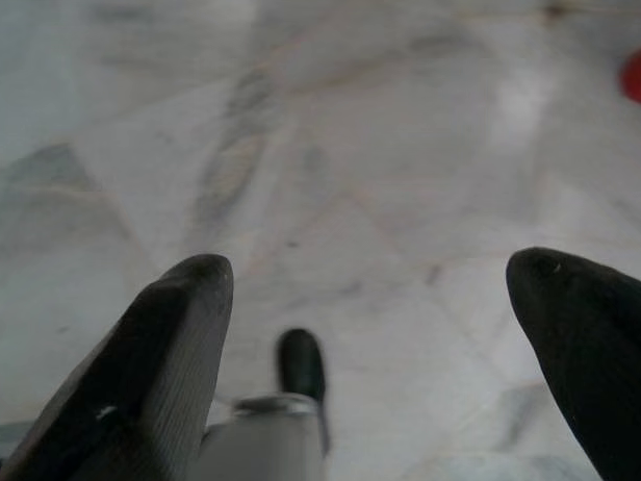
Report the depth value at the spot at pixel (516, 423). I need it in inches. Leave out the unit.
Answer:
23.9
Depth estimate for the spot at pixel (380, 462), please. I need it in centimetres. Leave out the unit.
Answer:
60.6
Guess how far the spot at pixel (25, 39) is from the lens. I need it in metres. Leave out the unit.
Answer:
0.824
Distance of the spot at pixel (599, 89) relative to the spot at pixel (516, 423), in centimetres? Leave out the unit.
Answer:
66.5
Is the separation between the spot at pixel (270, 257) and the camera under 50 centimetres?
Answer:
no
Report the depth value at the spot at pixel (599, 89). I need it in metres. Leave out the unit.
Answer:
0.830
